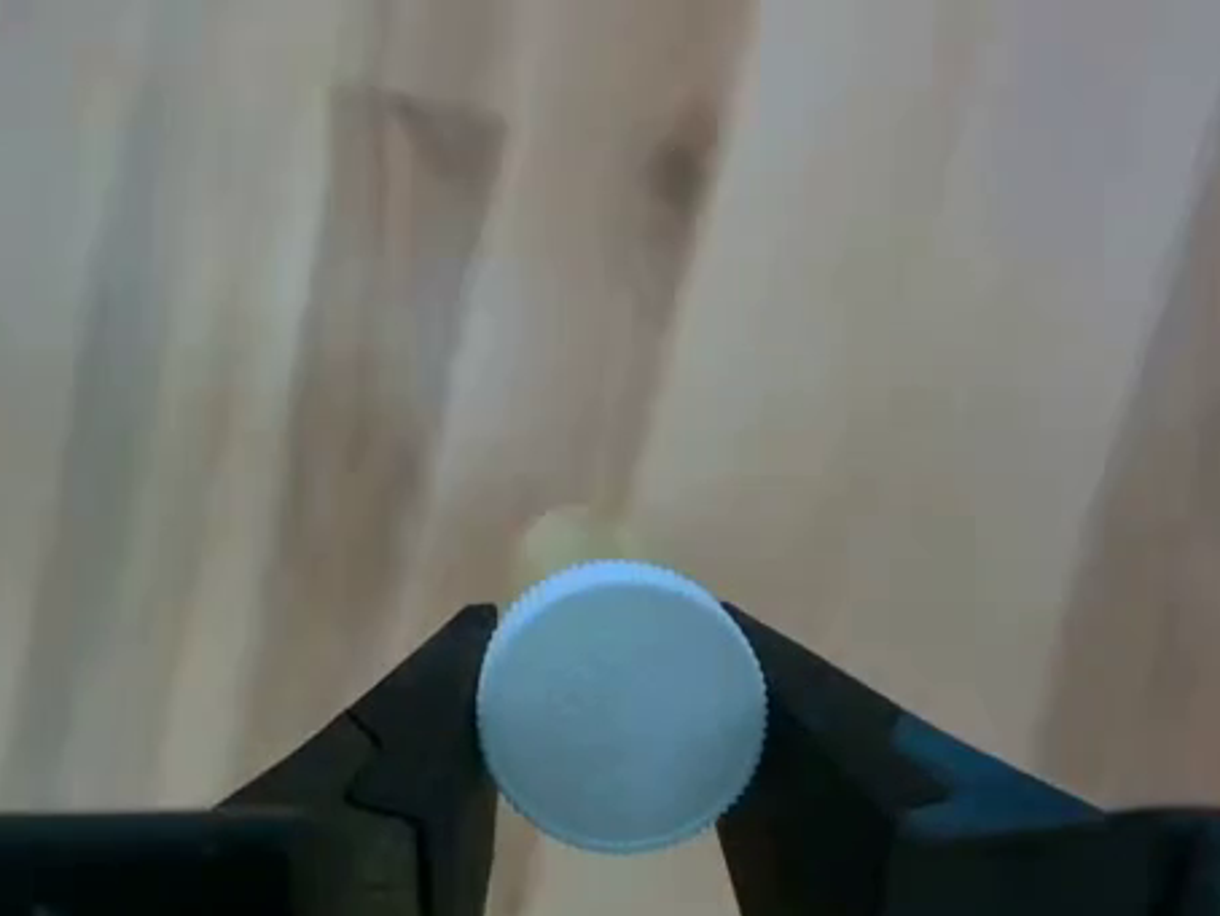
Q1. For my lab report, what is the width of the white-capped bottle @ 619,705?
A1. About 2.7 cm

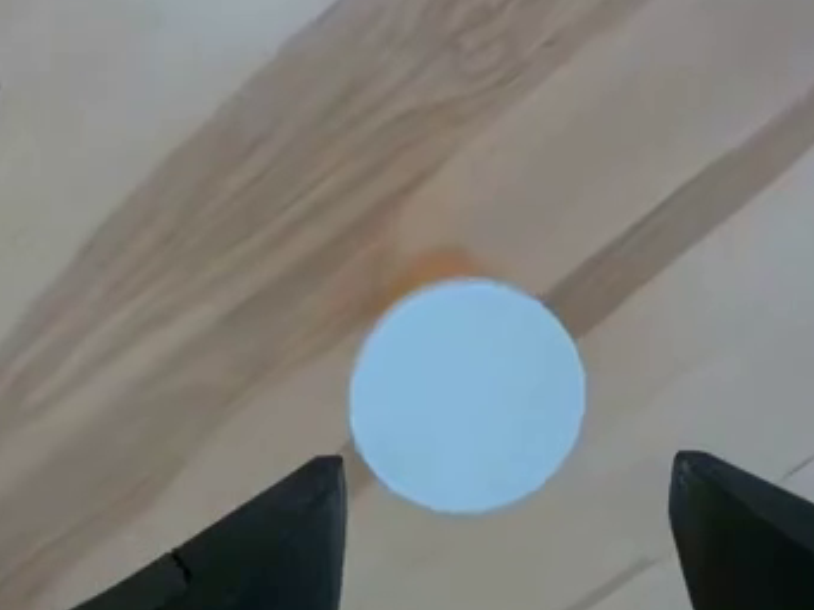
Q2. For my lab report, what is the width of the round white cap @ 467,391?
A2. About 4.4 cm

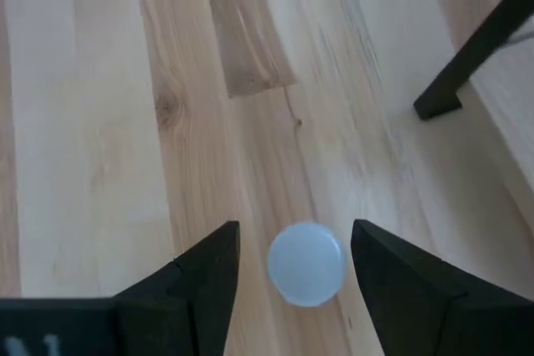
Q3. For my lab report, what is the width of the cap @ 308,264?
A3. About 2.6 cm

